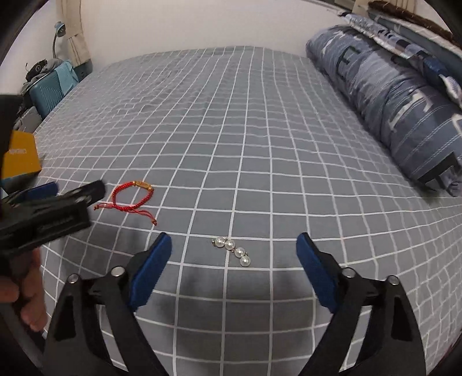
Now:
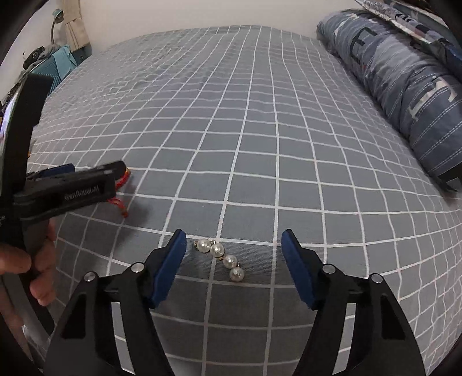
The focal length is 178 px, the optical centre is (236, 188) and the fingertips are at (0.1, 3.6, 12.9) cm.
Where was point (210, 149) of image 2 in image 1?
[218, 170]
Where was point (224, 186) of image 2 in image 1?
[231, 199]
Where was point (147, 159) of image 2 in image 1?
[167, 178]
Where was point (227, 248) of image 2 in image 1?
[237, 243]
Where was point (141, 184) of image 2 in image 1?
[164, 199]
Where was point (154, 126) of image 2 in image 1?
[168, 149]
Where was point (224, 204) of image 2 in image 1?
[233, 212]
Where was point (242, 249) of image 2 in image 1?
[248, 243]
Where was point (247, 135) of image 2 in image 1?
[247, 157]
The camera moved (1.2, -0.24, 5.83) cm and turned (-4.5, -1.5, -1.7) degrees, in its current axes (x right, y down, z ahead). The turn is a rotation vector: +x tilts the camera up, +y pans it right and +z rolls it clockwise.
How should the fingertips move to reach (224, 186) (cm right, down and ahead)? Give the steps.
In image 1: (231, 199)
Lens distortion: small
Corrected for the turn = (231, 199) rotated by (4.5, 1.5, 1.7) degrees = (236, 185)
Shift in x = 236 − 224 = 12 px
Pixels from centre = 236 − 236 = 0 px
Depth = (focal length × move right − pixels from centre × move ahead) / shift = (178 × 1.2 − 0 × 5.83) / 12 = (213.6 − 0) / 12 = 213.6 / 12 = 17.8 cm
Right of the camera = (x − centre x) × depth / focal length = (224 − 236) × 17.8 / 178 = -1.2 cm
Down from the camera = (y − centre y) × depth / focal length = (186 − 188) × 17.8 / 178 = -0.2 cm
From the fingertips = (right, down, depth) − fingertips = (-1.2, -0.2, 17.8) − (0.1, 3.6, 12.9) = (-1.3, -3.8, 4.9) cm
Between the fingers? no
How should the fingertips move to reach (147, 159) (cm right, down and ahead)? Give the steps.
In image 1: (167, 178)
Lens distortion: too large to triangulate
Estimated depth ≈ 19.9 cm
Right of the camera ≈ -11.0 cm
Down from the camera ≈ -3.6 cm
From the fingertips = (right, down, depth) − fingertips = (-11.0, -3.6, 19.9) − (0.1, 3.6, 12.9) = (-11.1, -7.2, 7.0) cm
Between the fingers? no
